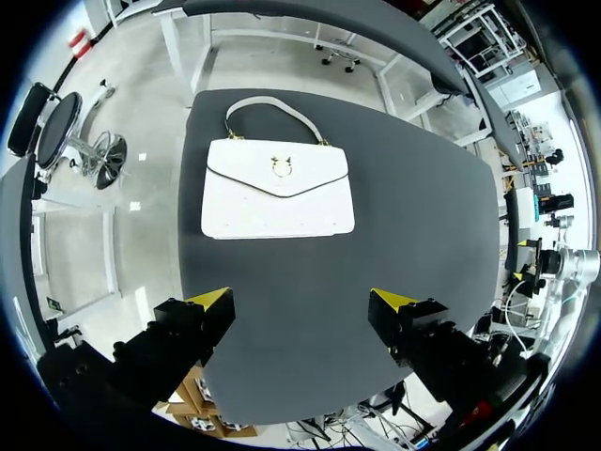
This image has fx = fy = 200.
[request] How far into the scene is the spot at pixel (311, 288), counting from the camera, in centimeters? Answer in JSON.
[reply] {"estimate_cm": 31.2}
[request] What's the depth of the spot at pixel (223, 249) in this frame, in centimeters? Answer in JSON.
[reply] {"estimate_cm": 27.8}
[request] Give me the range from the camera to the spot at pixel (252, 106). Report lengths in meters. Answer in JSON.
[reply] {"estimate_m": 0.304}
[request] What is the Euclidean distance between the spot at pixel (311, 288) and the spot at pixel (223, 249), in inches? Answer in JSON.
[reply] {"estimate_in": 6.0}
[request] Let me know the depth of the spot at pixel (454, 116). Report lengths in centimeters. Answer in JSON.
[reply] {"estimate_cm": 184.4}
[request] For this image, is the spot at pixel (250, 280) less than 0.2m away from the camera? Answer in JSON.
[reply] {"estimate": false}
